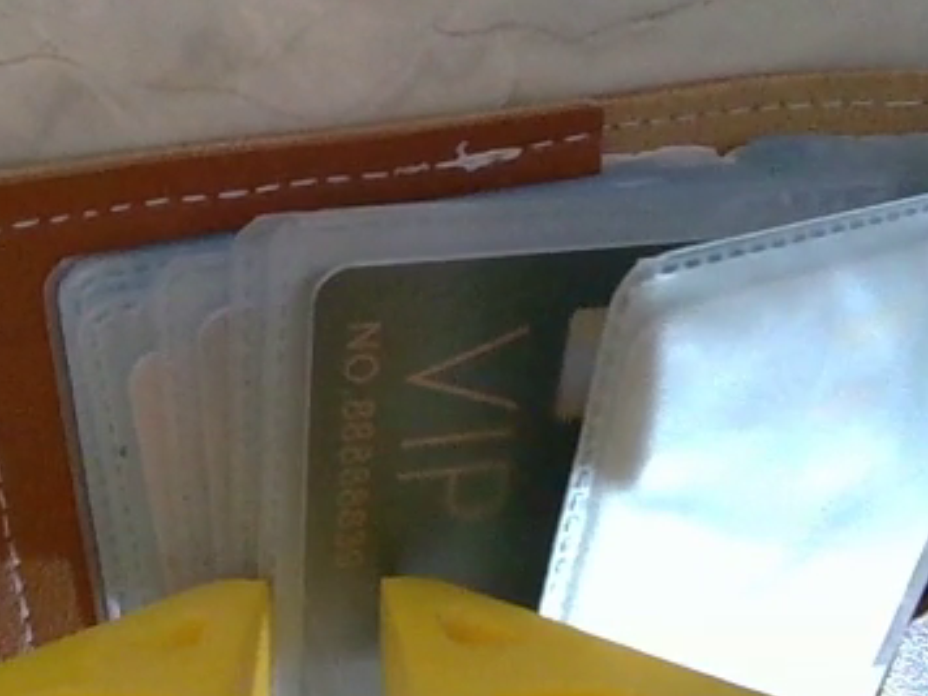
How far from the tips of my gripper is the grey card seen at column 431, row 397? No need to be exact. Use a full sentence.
The grey card seen at column 431, row 397 is located 0.03 m from the end effector's fingertips.
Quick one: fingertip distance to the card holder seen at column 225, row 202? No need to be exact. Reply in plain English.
Straight-line range from the fingertips to the card holder seen at column 225, row 202: 0.04 m.
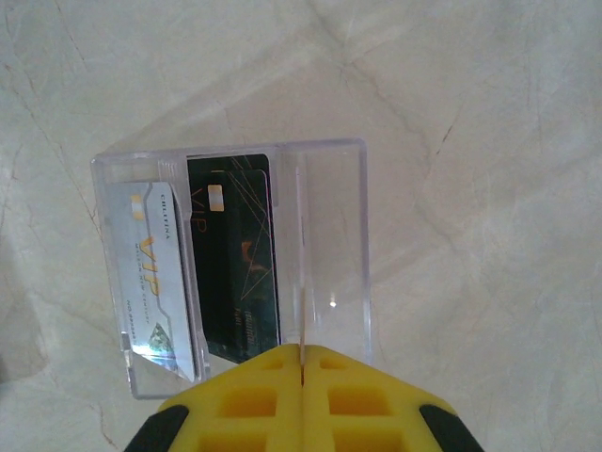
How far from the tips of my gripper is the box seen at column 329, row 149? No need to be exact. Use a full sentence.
The box seen at column 329, row 149 is located 0.13 m from the end effector's fingertips.
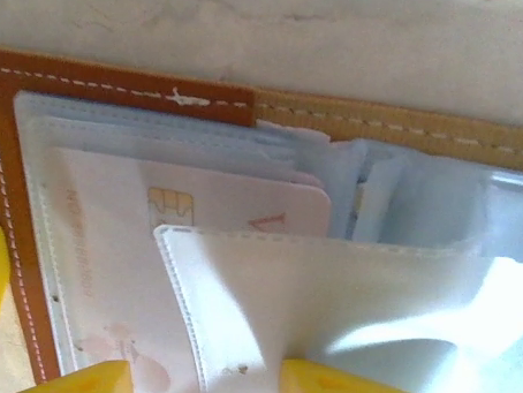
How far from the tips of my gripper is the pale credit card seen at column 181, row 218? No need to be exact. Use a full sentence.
The pale credit card seen at column 181, row 218 is located 0.04 m from the end effector's fingertips.
